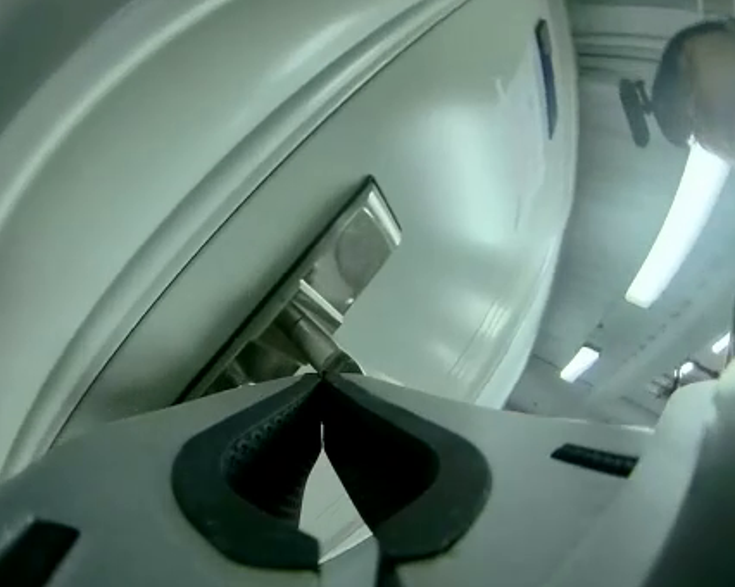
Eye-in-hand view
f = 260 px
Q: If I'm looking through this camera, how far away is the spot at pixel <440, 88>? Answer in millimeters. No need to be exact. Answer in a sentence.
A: From where the picture was taken, the spot at pixel <440, 88> is about 218 millimeters away.
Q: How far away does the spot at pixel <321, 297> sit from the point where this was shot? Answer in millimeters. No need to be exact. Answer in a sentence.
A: In this image, the depth of the spot at pixel <321, 297> is roughly 207 millimeters.
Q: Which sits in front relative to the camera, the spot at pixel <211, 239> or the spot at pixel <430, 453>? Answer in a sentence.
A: Out of the spot at pixel <211, 239> and the spot at pixel <430, 453>, closest to the camera is the spot at pixel <430, 453>.
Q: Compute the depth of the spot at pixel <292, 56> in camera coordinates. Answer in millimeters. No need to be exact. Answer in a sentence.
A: Along the camera's viewing axis, the spot at pixel <292, 56> is 103 millimeters out.
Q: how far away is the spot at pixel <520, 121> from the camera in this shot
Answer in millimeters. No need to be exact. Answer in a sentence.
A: The distance between the lens and the spot at pixel <520, 121> is 389 millimeters.
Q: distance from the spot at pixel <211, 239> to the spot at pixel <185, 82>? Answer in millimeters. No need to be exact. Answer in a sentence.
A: Taking depth into account, the spot at pixel <211, 239> and the spot at pixel <185, 82> are 88 millimeters apart.
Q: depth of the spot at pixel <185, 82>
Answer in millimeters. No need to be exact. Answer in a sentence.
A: The spot at pixel <185, 82> has a depth from the camera of 71 millimeters.
